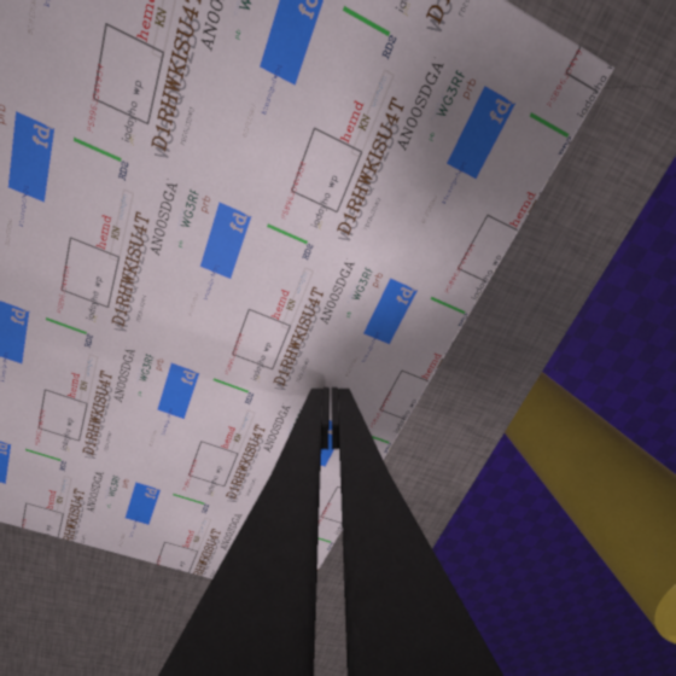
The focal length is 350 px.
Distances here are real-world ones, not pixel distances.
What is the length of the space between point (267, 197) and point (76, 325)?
7.3cm

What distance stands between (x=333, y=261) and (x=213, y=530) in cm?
11.8

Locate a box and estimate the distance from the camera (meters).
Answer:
[246, 238], 0.100 meters

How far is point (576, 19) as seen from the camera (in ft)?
0.429

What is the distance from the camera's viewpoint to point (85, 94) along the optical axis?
87 mm

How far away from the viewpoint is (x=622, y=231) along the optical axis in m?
0.158

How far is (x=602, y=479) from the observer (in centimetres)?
28.6

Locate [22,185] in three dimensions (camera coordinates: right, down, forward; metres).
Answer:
(-0.086, -0.042, 0.094)

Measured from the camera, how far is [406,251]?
0.102 metres

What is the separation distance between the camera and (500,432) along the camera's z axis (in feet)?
0.642

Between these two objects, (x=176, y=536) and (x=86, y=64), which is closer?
(x=86, y=64)

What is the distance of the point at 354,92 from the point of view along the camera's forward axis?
8.8 centimetres

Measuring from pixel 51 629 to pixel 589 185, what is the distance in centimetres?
43.0

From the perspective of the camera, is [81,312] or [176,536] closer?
[81,312]

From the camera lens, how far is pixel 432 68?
0.285 ft

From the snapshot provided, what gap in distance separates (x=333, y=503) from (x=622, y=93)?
0.660 feet

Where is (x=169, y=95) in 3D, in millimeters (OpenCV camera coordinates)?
(-43, -62, 88)

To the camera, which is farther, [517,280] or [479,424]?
[479,424]
